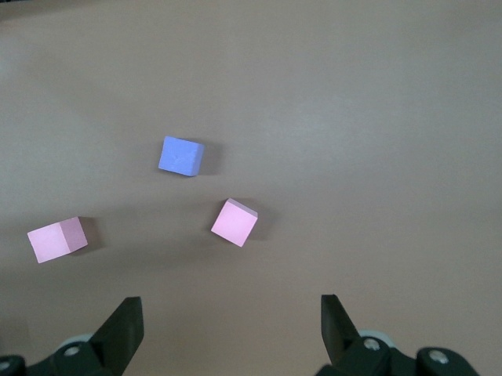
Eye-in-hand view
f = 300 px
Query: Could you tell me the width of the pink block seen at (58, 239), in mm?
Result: The pink block seen at (58, 239) measures 57 mm across.
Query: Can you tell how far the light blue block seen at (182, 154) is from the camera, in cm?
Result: The z-distance from the camera to the light blue block seen at (182, 154) is 52.0 cm.
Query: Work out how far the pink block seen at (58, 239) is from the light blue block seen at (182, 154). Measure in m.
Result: The vector from the pink block seen at (58, 239) to the light blue block seen at (182, 154) has a length of 0.269 m.
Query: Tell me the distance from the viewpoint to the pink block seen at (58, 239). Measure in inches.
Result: From where the picture was taken, the pink block seen at (58, 239) is about 21.0 in away.
